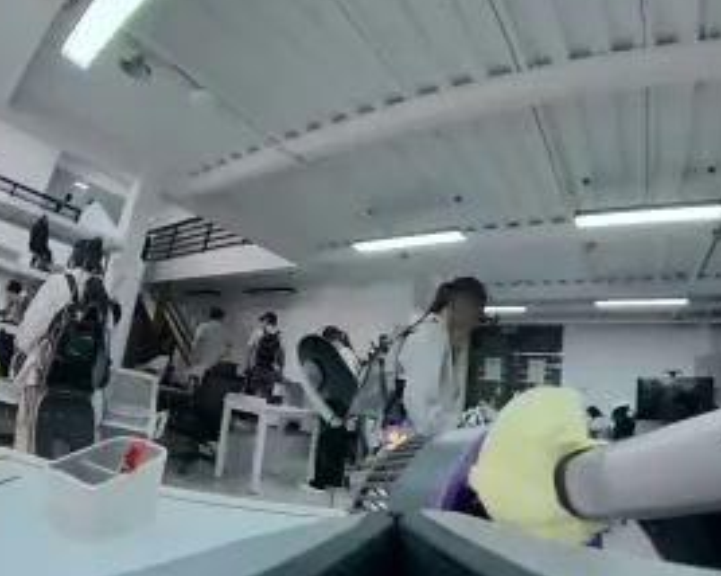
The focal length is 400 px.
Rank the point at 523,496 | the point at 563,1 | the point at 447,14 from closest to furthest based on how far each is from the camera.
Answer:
the point at 523,496 → the point at 563,1 → the point at 447,14

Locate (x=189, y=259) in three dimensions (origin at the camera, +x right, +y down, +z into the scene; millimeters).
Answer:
(-2351, -401, 5418)

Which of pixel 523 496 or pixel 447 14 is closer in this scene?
pixel 523 496

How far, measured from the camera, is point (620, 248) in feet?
12.597

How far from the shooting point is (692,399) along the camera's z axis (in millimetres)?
4087

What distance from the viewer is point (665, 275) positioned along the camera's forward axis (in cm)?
419.9

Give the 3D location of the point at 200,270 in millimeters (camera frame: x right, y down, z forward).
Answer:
(-2138, -245, 5282)

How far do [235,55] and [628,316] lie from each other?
4.955 metres

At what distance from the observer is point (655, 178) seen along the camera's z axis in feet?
9.215

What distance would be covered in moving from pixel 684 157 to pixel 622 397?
117.08 inches

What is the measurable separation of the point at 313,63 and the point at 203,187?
6.302ft

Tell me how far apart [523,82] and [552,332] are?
3.510 metres

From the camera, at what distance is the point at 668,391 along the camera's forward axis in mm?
4213

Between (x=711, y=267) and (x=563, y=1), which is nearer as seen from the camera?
(x=563, y=1)

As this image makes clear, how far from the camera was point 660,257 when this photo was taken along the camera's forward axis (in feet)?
12.561

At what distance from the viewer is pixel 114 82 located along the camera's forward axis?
2671 millimetres

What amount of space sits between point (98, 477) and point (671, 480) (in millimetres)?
535

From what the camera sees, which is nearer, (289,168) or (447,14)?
(447,14)

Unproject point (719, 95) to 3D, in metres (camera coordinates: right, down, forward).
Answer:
(2.202, -1.247, 1.862)

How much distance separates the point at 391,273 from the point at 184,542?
14.598 ft

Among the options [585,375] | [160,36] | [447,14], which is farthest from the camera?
[585,375]

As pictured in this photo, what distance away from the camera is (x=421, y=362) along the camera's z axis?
153.8 cm

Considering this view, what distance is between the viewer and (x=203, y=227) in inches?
213.23
